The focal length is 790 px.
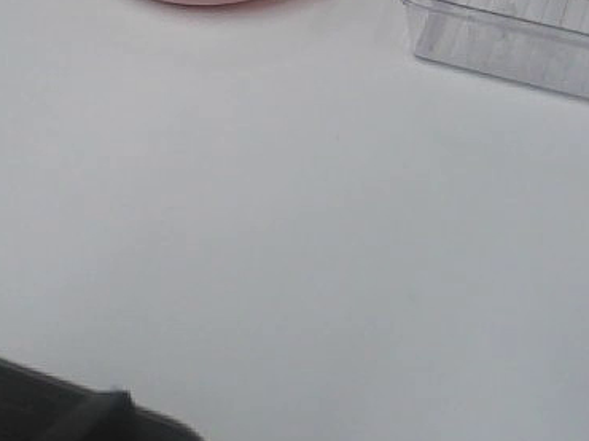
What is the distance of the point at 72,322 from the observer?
38.9 cm

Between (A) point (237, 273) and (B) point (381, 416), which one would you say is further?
(A) point (237, 273)

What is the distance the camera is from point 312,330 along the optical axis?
1.224 ft

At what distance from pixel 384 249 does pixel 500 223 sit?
0.060 m

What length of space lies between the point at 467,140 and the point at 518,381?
135 mm

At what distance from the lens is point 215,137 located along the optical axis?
17.22 inches

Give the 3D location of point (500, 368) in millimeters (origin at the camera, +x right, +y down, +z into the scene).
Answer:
(93, 67, 354)

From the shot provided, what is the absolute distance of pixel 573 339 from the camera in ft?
1.172

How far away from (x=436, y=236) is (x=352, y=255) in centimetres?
4.3

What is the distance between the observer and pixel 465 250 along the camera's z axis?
0.387 meters

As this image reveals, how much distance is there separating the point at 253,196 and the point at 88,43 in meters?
0.149

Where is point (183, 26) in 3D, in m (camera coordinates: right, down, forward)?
(-0.065, -0.115, 0.481)

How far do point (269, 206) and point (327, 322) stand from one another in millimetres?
72

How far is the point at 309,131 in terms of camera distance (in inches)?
17.06

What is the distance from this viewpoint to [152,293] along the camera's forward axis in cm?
39.2

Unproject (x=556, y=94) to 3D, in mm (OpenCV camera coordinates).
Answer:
(144, -69, 430)

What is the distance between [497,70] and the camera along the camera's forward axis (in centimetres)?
43.2

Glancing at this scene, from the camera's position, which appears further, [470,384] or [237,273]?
[237,273]

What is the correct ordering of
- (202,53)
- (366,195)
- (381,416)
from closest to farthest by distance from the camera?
(381,416) → (366,195) → (202,53)

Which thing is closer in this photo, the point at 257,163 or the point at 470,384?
the point at 470,384

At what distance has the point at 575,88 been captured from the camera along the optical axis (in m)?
0.420

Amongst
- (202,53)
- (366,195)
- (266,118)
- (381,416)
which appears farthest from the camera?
(202,53)

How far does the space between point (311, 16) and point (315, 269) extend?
0.170 m
